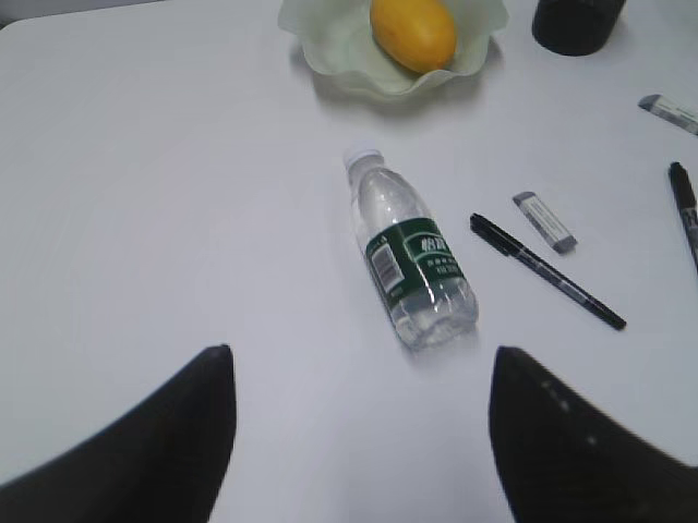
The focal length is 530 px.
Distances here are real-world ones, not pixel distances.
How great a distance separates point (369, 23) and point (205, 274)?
320mm

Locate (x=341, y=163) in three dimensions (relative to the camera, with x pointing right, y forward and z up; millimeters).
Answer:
(-6, 468, 68)

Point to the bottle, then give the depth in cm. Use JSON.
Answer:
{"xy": [413, 263], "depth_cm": 34.9}

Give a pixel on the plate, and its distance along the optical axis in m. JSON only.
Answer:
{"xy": [349, 56], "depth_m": 0.536}

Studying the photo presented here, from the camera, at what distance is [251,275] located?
0.414 meters

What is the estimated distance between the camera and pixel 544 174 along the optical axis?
1.489ft

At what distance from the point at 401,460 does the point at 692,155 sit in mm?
353

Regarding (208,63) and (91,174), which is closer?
(91,174)

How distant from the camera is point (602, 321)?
0.384 metres

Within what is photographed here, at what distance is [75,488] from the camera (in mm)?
67

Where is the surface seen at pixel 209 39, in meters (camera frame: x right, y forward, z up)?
(-0.145, 0.562, 0.211)

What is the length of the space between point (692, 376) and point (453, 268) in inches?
6.96

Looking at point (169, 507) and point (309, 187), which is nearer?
point (169, 507)

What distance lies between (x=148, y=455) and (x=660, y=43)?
0.609 m

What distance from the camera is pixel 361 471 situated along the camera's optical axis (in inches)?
13.29

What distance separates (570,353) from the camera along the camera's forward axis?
0.373 meters

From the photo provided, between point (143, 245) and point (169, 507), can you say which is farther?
point (143, 245)

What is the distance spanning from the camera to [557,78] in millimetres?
512

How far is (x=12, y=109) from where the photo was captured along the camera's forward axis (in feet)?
1.702
